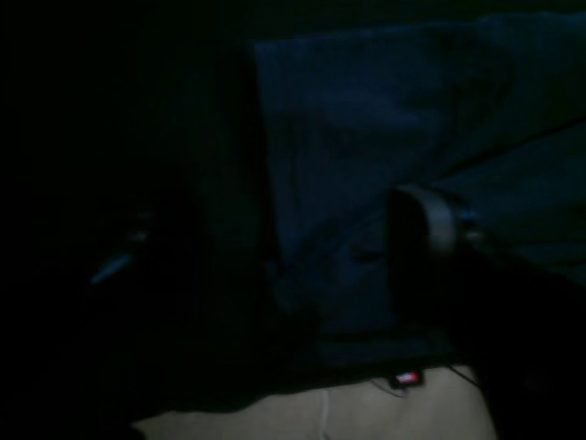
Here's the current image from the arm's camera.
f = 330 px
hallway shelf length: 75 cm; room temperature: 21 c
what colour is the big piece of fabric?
dark blue
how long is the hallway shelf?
75 cm
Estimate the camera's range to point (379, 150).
18.2 cm.
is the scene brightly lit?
no, it's very dark
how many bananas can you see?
there are no bananas in view.
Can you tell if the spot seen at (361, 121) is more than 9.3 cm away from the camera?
Yes.
